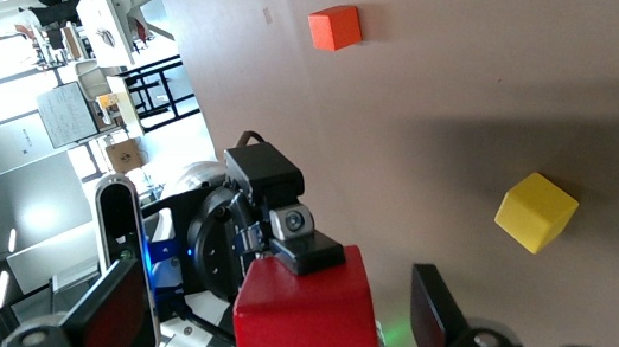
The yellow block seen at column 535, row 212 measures 2.4 in across.
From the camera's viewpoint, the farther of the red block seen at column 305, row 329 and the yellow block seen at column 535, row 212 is the yellow block.
